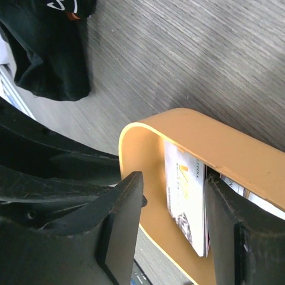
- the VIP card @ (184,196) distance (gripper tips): 1 in
